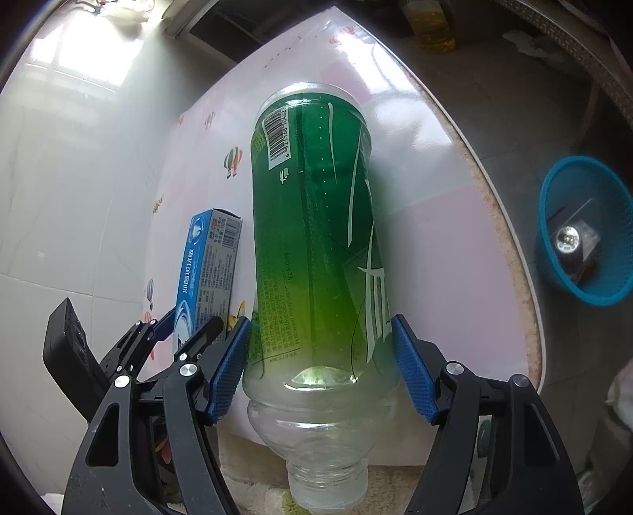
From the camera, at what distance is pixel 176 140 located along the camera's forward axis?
493 mm

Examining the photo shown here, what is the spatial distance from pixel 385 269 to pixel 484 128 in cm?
69.5

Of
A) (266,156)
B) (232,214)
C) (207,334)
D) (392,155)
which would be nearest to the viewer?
(266,156)

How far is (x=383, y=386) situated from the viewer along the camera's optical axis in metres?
0.085

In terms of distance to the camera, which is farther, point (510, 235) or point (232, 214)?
point (232, 214)

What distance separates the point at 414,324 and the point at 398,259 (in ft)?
0.110

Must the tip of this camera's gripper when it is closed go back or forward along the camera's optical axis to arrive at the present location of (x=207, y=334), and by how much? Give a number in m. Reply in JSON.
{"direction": "forward", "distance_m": 0.024}

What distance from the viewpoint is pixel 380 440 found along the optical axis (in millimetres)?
102

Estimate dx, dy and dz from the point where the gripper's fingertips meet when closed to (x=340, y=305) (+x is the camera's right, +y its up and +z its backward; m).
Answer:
(0.005, 0.019, 0.041)

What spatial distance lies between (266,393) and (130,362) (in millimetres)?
145

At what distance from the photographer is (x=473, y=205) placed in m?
0.100

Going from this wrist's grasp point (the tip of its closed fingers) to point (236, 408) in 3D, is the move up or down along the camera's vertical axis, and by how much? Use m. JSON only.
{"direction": "down", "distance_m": 0.095}

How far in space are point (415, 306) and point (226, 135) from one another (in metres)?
0.314

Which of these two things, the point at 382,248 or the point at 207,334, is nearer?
the point at 382,248

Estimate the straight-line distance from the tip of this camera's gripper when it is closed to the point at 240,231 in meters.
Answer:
0.122

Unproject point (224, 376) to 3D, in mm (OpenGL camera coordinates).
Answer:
(-35, -41, -72)

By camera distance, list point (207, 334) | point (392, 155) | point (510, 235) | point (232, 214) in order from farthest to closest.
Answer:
point (232, 214) > point (207, 334) > point (392, 155) > point (510, 235)

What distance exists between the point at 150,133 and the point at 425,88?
72.1 centimetres

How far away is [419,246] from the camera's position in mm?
114

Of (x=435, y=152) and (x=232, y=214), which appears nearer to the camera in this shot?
(x=435, y=152)

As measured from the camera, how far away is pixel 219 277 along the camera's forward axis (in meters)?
0.185

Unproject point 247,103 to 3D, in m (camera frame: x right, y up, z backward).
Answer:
(-0.106, 0.213, -0.273)

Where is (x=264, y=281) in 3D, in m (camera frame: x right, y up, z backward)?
(-0.024, -0.009, -0.097)

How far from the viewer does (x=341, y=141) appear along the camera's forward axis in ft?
0.349

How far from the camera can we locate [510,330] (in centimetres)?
8.0

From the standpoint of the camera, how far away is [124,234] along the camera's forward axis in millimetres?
412

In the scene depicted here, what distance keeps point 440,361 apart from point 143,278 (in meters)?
0.576
